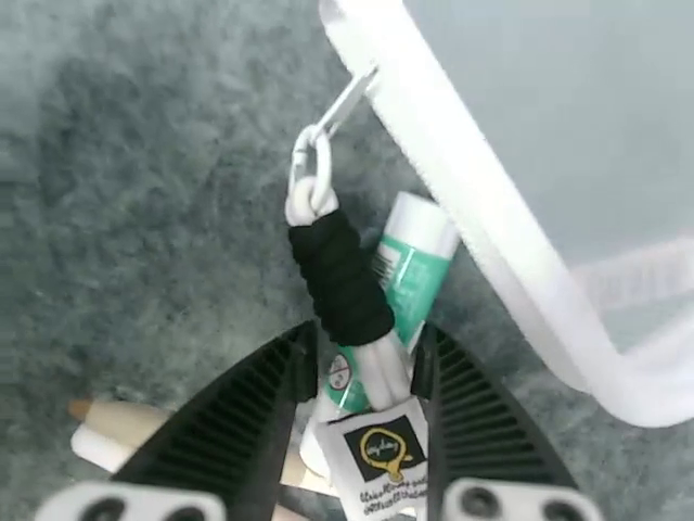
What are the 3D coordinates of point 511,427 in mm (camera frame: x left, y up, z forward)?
(-30, -32, 95)

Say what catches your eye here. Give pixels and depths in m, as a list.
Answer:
- green-and-white glue stick [412,255]: 0.129 m

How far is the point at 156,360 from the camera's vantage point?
144mm

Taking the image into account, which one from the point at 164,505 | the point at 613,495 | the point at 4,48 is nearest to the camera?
the point at 164,505

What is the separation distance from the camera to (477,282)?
14.5cm

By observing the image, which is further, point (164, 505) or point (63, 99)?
point (63, 99)

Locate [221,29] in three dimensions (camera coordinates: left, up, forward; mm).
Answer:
(35, 60, 127)

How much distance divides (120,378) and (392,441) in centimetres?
8.2

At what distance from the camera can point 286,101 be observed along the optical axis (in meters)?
0.131

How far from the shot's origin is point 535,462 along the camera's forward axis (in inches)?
3.38

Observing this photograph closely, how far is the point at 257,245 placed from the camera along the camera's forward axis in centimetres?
13.9

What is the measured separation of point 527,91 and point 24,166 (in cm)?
13.7

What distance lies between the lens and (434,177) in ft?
0.439

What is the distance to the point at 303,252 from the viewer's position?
117mm

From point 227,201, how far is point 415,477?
0.089 m

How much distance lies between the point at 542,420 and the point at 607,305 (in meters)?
0.042

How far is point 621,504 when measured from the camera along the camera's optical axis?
165 millimetres

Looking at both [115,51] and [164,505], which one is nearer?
[164,505]
